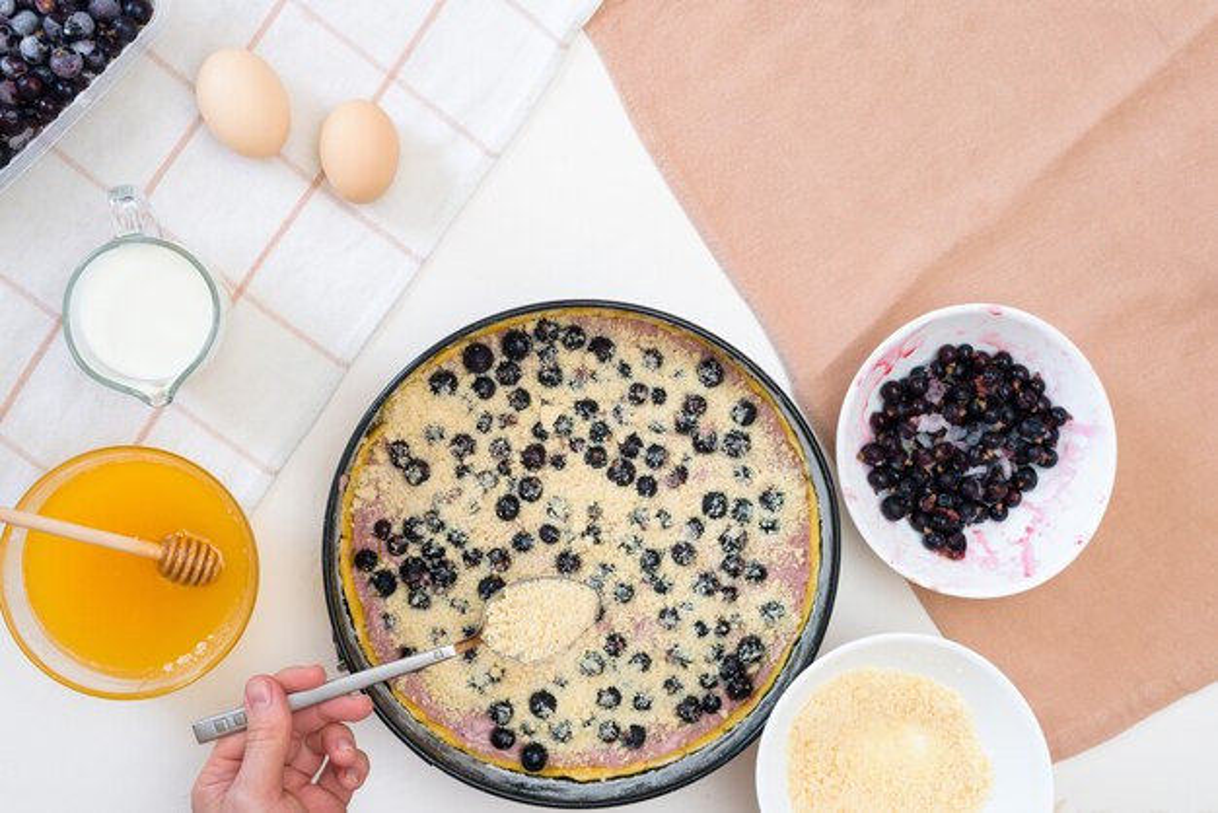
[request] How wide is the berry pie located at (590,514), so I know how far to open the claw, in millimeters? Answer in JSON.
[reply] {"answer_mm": 237}
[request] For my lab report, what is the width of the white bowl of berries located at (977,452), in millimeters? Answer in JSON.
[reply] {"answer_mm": 139}
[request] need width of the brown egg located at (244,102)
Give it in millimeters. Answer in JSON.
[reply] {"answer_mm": 41}
